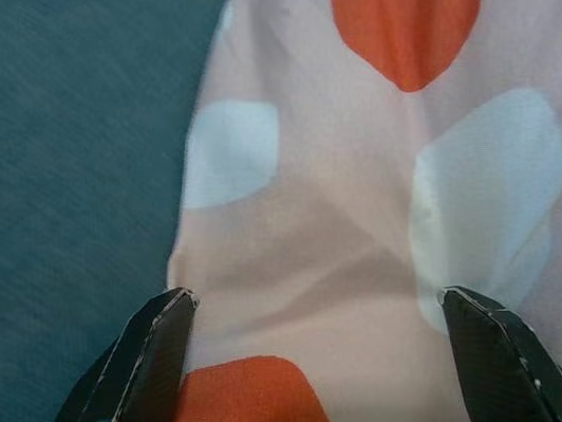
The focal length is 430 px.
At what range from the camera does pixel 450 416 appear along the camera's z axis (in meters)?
0.098

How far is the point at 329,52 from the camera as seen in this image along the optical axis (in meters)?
0.112

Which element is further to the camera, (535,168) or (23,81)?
(23,81)

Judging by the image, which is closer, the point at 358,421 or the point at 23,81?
the point at 358,421

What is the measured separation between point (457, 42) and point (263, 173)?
59 millimetres

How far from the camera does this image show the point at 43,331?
0.110 metres

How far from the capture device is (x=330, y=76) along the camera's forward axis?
0.362ft

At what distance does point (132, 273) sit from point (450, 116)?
93 millimetres

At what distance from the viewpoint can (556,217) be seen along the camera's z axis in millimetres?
98

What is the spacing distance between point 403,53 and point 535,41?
31mm

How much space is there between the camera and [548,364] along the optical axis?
0.073m

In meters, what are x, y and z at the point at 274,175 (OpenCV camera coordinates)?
(-0.002, -0.009, 0.108)

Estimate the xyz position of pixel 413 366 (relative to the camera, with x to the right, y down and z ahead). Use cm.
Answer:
(3.2, 3.7, 10.1)

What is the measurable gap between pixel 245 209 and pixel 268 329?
0.030 meters

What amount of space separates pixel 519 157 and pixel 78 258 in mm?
115

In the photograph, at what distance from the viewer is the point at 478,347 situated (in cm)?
8.8

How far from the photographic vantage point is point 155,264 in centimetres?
11.9

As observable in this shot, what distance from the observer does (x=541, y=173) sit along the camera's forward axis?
0.326 feet

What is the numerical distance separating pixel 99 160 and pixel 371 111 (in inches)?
3.07

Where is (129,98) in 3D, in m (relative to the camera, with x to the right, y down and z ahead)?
(-0.047, -0.034, 0.134)
